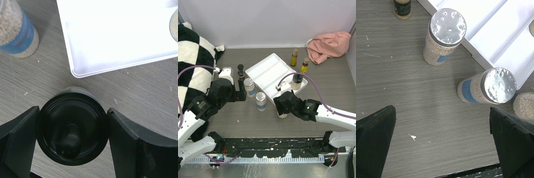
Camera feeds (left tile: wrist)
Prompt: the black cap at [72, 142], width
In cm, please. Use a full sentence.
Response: The real width of the black cap at [72, 142] is roughly 5.8 centimeters.

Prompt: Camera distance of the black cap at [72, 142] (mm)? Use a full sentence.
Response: Measured from the camera, the black cap at [72, 142] is 93 millimeters away.

